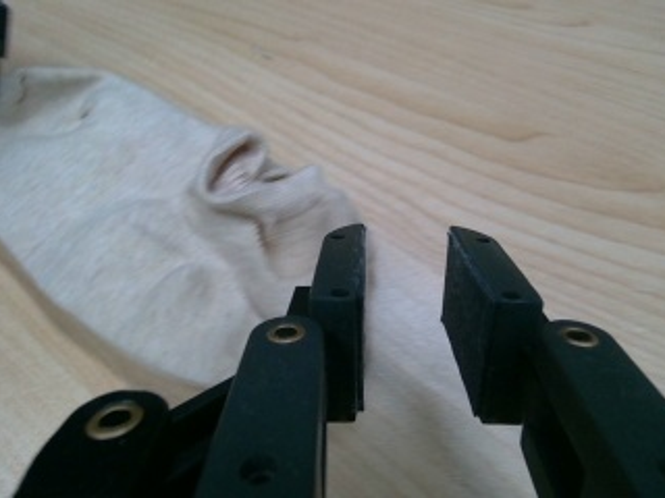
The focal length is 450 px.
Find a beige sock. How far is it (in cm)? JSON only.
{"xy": [161, 229], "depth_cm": 14.9}
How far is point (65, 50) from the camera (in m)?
0.235
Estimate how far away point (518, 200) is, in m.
0.164
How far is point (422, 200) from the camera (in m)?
0.165
